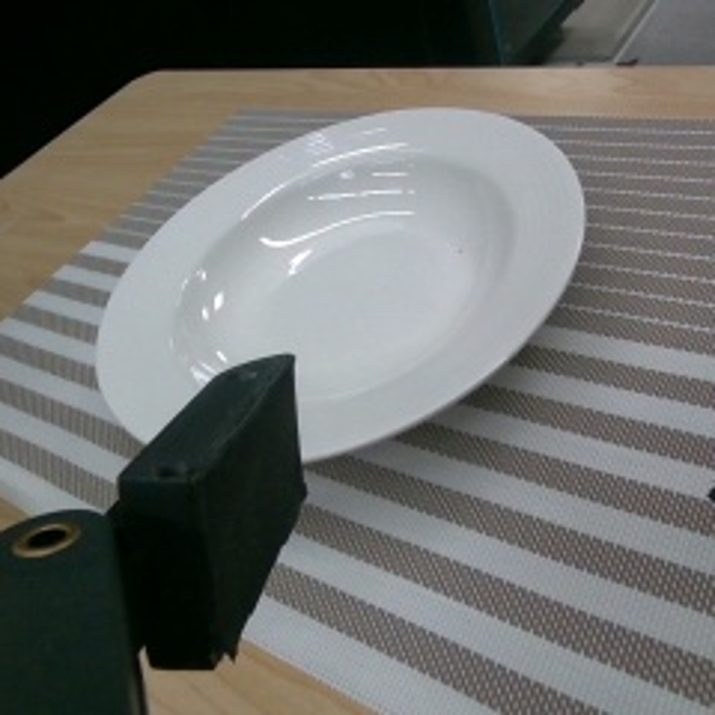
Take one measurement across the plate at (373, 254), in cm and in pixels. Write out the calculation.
True size ≈ 20.1 cm
Opposite edges: (109, 404), (572, 172)
Apparent size = √((572 - 109)² + (404 - 172)²) = 518 px
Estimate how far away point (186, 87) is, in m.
0.541
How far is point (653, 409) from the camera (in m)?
0.224
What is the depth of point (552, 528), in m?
0.206
